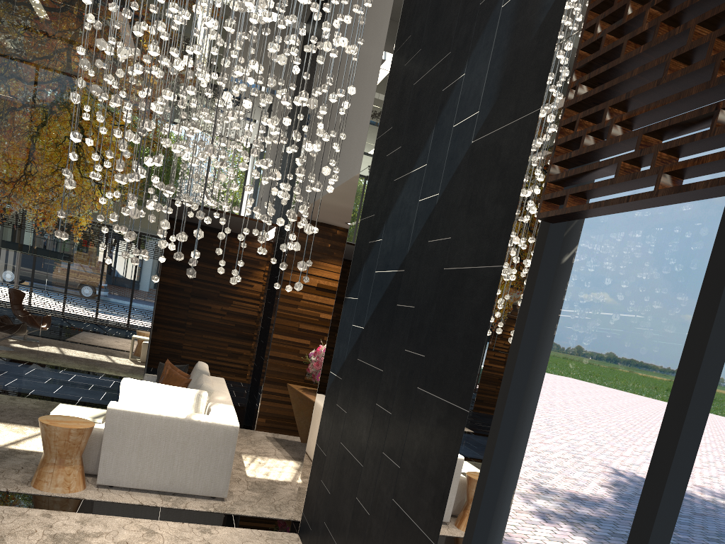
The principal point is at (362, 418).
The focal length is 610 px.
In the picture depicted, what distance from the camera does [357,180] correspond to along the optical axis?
194 inches

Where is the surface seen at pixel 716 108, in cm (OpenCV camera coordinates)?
(73, -64, 126)

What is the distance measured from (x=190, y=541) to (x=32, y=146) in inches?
222

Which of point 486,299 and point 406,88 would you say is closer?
point 486,299

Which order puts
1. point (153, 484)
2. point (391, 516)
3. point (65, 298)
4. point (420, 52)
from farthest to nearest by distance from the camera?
1. point (65, 298)
2. point (153, 484)
3. point (420, 52)
4. point (391, 516)

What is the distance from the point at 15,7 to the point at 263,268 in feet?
18.5

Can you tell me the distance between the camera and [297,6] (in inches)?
330

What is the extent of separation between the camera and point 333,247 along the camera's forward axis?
7.82 m

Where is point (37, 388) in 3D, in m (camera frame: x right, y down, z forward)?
(-4.21, -0.39, 7.92)

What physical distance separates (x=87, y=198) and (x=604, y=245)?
23.9 ft

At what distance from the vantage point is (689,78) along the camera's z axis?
1.38m

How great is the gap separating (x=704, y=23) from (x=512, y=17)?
1.40 m

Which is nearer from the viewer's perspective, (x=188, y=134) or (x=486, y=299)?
(x=486, y=299)

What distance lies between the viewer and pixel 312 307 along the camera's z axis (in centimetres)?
791

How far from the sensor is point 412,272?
10.5 ft

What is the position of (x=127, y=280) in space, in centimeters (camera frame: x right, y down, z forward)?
(-328, -193, 854)

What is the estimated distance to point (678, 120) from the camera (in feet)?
4.46

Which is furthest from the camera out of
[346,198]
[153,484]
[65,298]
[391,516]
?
[65,298]

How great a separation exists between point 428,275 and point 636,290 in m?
1.50

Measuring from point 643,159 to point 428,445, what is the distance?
4.77ft

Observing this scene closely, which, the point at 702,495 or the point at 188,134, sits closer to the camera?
the point at 702,495

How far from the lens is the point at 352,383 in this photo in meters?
3.96

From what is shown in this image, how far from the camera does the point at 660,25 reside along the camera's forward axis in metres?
1.47
